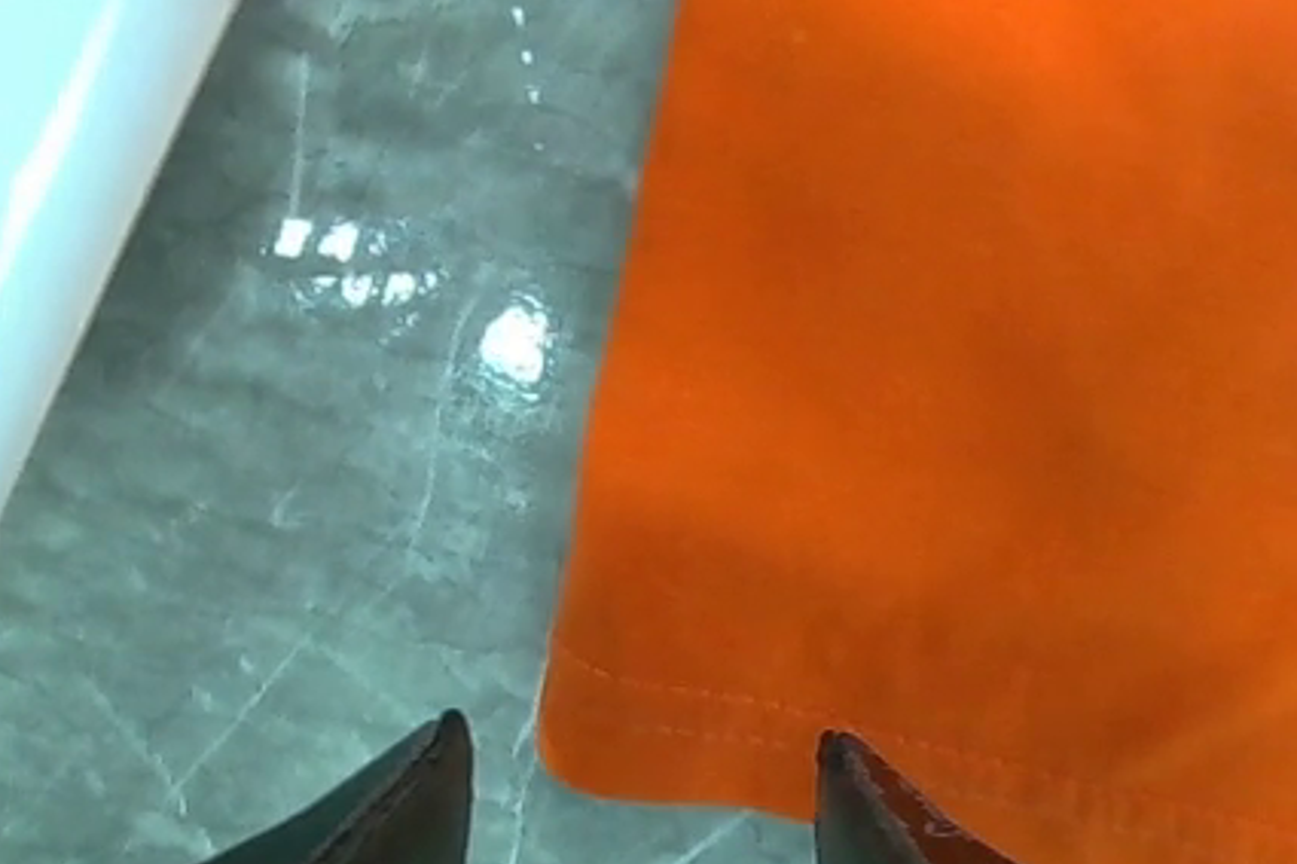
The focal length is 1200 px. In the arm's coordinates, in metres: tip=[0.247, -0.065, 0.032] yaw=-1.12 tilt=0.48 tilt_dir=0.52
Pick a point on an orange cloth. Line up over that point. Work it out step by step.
Orange cloth: at (1130, 419)
Where the gripper would land: (655, 666)
Offset right in the picture ≈ 0.061 m
Offset up in the picture ≈ 0.038 m
Picture right, in the arm's axes = (cos(yaw), sin(yaw)) = (cos(-1.12), sin(-1.12)) = (0.436, -0.900)
Picture up, in the arm's axes = (-sin(yaw), cos(yaw)) = (0.900, 0.436)
Move = offset right × picture right + offset up × picture up = 0.061 × (0.436, -0.900) + 0.038 × (0.900, 0.436) = (0.061, -0.038) m
Goal = tip + move = (0.247, -0.065) + (0.061, -0.038) = (0.308, -0.103) m
Length of the move = √(0.061² + (-0.038)²) = 0.072 m
Lined up to begin with (within 0.02 m)? 0.072 ≥ 0.02, so no
